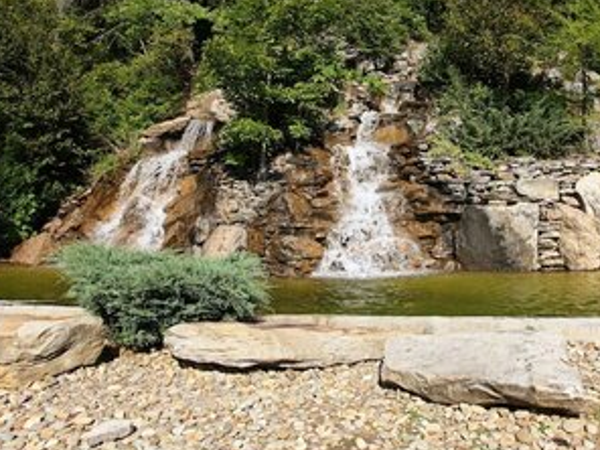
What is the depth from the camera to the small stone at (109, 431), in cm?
364.1
